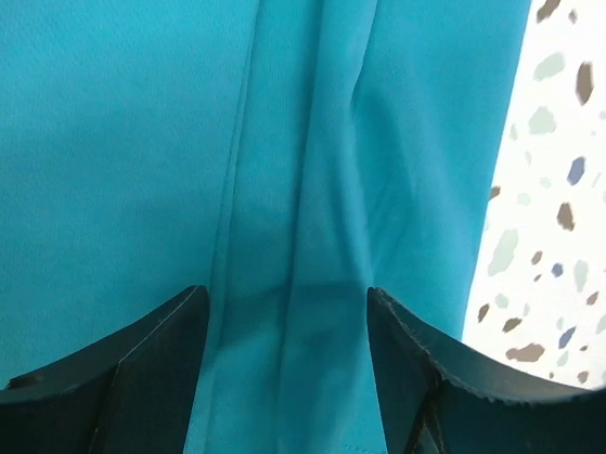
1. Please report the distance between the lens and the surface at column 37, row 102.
about 12.6 centimeters
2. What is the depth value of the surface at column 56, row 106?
about 12.8 centimeters
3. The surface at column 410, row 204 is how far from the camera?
about 17.9 centimeters
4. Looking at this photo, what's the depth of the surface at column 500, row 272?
about 22.2 centimeters
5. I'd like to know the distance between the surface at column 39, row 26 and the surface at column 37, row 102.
about 2.2 centimeters
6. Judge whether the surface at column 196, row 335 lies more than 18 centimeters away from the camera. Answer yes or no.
no
